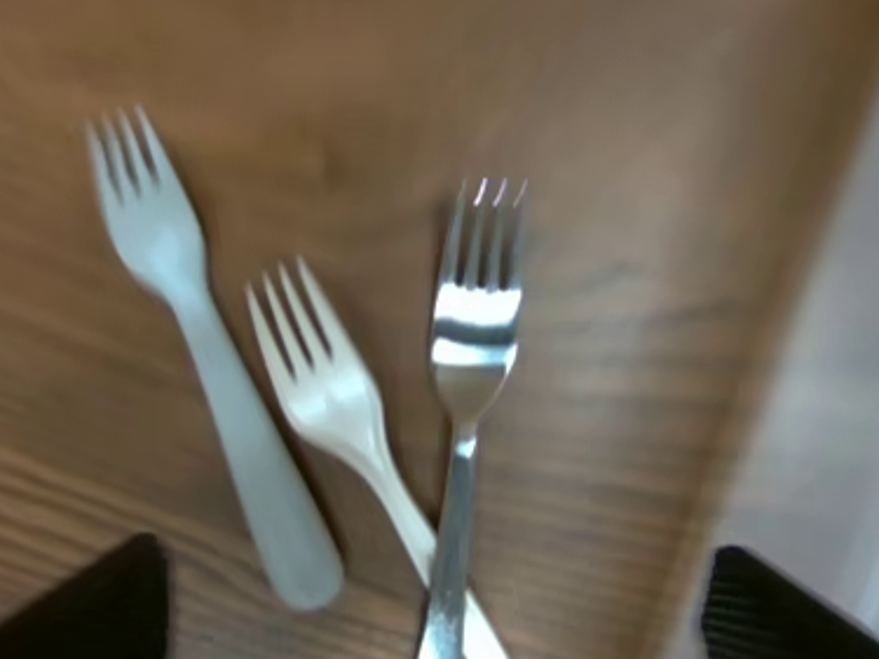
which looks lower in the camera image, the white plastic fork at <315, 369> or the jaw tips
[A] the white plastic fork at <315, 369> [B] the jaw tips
[B] the jaw tips
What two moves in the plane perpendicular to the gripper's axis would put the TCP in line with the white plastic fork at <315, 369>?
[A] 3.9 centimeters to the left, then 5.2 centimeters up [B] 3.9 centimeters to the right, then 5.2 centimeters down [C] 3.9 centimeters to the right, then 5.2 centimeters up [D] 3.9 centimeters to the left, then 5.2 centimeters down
[D] 3.9 centimeters to the left, then 5.2 centimeters down
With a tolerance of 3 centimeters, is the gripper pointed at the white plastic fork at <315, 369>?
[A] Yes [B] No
[B] No
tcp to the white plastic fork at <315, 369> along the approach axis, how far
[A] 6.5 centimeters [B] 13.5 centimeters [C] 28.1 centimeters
[B] 13.5 centimeters
